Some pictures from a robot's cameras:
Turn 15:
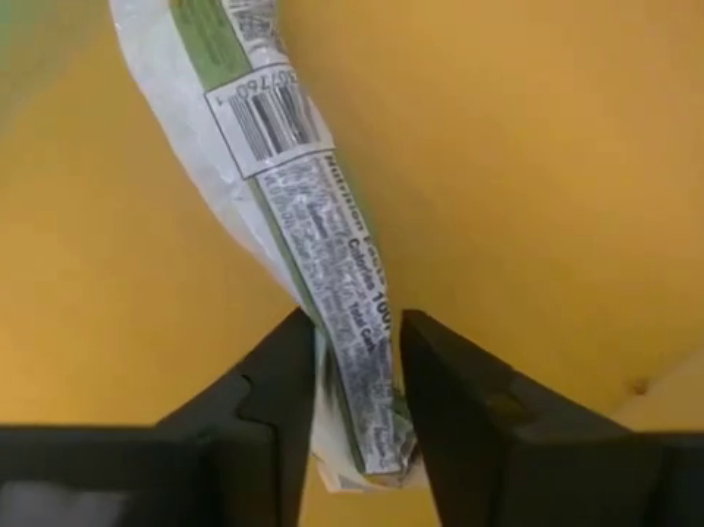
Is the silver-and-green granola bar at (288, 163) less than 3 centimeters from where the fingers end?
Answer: no
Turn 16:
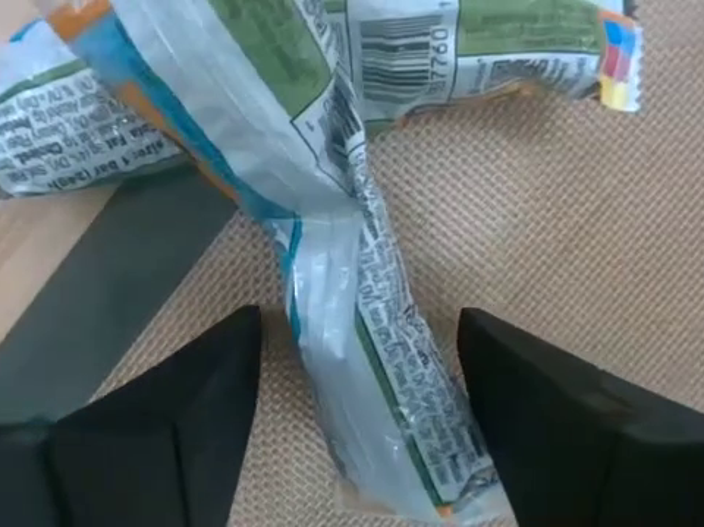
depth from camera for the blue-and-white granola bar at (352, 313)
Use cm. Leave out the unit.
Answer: 8.2
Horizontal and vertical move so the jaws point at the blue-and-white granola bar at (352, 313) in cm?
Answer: left: 0.4, then up: 1.8
